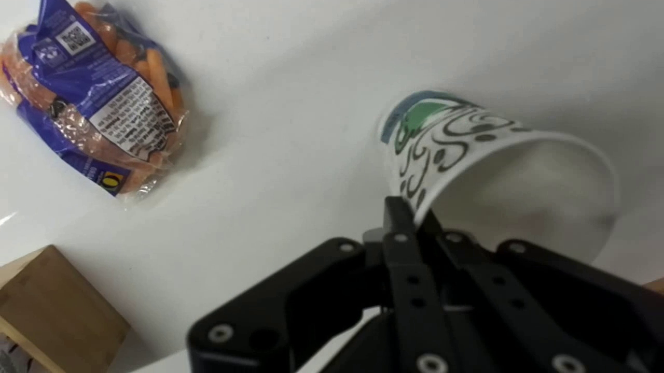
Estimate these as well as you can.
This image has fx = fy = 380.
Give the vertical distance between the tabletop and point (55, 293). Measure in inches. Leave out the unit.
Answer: 1.1
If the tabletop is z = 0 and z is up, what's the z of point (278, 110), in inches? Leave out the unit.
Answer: 0.0
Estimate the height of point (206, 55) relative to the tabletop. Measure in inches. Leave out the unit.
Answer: 0.0
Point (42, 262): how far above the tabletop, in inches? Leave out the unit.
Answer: 0.7
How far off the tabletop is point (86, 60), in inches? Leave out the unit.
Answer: 1.2
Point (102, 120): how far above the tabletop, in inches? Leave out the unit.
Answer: 1.6
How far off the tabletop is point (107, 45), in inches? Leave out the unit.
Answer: 0.9
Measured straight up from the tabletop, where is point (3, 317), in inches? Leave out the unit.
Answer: 2.4
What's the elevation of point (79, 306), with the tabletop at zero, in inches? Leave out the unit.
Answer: 0.9
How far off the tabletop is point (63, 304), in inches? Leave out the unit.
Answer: 1.1
